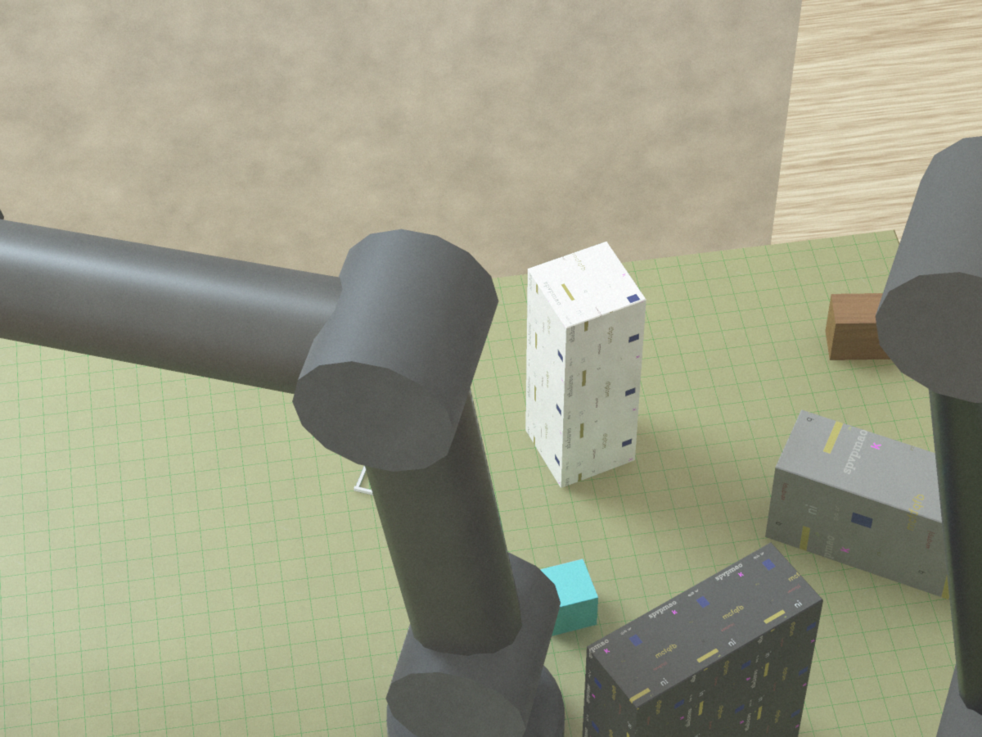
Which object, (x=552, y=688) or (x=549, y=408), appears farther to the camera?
(x=549, y=408)

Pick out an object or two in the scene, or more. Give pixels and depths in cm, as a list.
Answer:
- block [853, 327]: 194.8 cm

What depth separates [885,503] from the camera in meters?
1.769

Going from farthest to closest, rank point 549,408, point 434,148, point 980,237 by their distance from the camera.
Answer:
point 434,148 → point 549,408 → point 980,237

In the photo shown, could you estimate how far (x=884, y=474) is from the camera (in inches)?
70.33

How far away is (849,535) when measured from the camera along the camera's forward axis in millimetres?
1814

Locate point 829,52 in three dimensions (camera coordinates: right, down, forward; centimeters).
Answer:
(48.1, -44.9, 334.7)

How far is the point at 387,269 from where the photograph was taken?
1.403 m

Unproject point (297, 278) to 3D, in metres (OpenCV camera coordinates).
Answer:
(-0.118, -0.055, 1.430)

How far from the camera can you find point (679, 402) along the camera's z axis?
1.950 meters

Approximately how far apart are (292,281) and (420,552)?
0.680 feet

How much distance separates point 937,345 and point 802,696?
51.6 centimetres

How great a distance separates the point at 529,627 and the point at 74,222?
96.4 centimetres

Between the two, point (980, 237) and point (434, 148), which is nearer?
point (980, 237)

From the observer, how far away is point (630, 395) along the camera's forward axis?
1.842 m

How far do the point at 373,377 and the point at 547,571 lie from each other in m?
0.471

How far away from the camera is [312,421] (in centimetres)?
141.0

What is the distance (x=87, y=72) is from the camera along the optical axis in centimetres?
226.5
